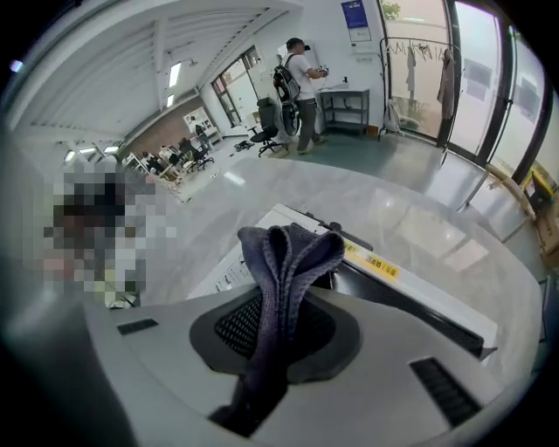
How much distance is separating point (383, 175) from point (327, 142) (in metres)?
1.072

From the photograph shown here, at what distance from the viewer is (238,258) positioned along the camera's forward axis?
15.3 centimetres

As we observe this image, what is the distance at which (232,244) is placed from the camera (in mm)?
280

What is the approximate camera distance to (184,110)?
347.3cm

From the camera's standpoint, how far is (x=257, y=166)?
46.7 centimetres

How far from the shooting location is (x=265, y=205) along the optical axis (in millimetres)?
325

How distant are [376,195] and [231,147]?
4.774m

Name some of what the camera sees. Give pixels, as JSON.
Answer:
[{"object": "cloth", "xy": [282, 262]}]

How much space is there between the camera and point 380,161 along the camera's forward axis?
131.7 centimetres

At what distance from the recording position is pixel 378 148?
1454 mm

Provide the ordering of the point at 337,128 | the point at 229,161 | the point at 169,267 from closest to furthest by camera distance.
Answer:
the point at 169,267
the point at 337,128
the point at 229,161

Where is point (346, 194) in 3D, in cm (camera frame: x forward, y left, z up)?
(27.1, -14.6, 5.5)

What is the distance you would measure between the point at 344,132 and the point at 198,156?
3928 millimetres

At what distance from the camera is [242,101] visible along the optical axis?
299.8 cm

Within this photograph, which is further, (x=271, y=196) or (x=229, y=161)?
(x=229, y=161)

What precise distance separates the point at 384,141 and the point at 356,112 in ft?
2.001

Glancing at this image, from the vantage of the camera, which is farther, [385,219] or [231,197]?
[231,197]

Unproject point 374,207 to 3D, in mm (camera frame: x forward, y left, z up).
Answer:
(230, -187, 23)
